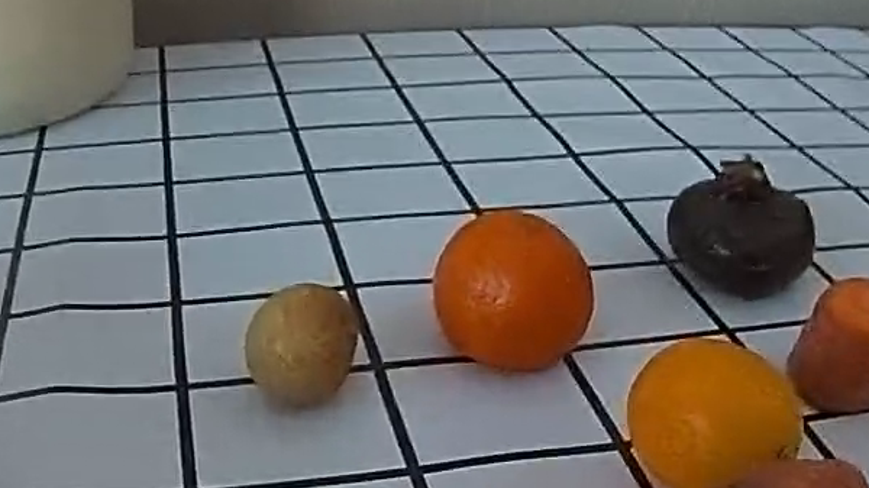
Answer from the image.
[request] A hand sweeping in sideways from the right side of the frame would come level with which one first, the yellow-orange citrus or the small brownish-green round fruit @ <300, 342>?
[reply] The yellow-orange citrus.
[request] If this photo were flipped top-to-bottom, which side of the yellow-orange citrus would the deeper orange mandarin @ <513, 291> be on: left or right?
[reply] Left.
[request] Would a rightward swipe starting at the small brownish-green round fruit @ <300, 342>, as seen by the camera, head toward the deeper orange mandarin @ <513, 291>?
[reply] Yes.
